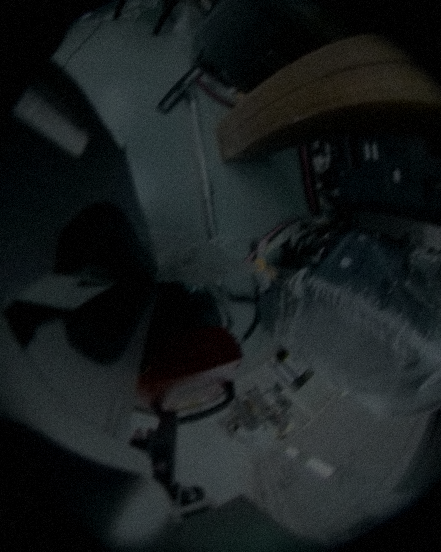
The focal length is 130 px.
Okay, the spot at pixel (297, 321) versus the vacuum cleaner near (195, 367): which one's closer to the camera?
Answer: The vacuum cleaner near (195, 367).
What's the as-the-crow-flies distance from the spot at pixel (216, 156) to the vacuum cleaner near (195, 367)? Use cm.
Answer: Roughly 62.2 centimetres.
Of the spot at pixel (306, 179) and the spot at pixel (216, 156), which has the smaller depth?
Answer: The spot at pixel (216, 156).
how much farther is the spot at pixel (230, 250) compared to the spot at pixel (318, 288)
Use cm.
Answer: Roughly 19.8 centimetres.
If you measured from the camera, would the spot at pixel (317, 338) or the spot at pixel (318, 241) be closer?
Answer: The spot at pixel (317, 338).
